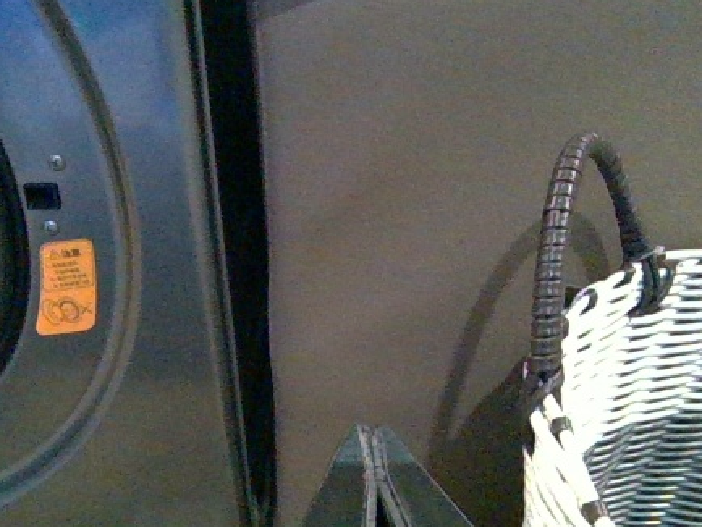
Out of the spot at pixel [283, 455] and the grey-brown panel at pixel [460, 144], which is closer in? Tell me briefly.

It looks like the grey-brown panel at pixel [460, 144] is nearer.

How far is the spot at pixel [562, 80] from me, looking through this camera in mm? Tell me briefly.

331 mm from the camera.

Distance of the spot at pixel [29, 414] from the lens in mm? Tell me briefly.

403 mm or so.

Between the spot at pixel [283, 455] and the grey-brown panel at pixel [460, 144], what's the distance in mm? Tell me briefly.

Around 250 mm.

